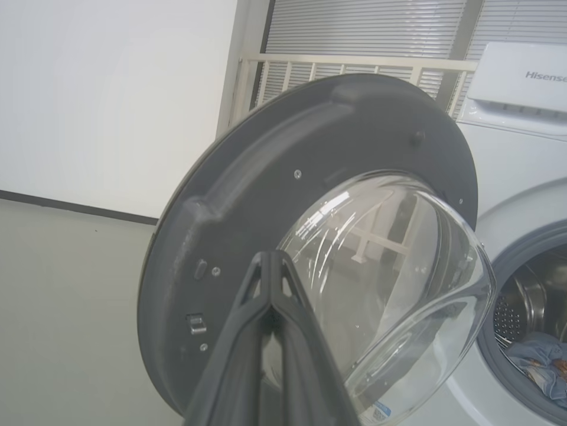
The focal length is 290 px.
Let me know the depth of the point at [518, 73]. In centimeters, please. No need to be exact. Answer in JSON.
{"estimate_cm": 39}
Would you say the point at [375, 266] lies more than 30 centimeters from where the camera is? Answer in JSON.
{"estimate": false}
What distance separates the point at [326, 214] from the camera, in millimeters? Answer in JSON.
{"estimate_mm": 223}
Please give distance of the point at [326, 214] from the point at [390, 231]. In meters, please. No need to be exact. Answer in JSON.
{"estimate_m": 0.06}
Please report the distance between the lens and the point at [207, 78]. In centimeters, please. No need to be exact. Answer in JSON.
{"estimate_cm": 123}
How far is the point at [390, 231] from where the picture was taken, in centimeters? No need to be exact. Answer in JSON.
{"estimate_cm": 25}
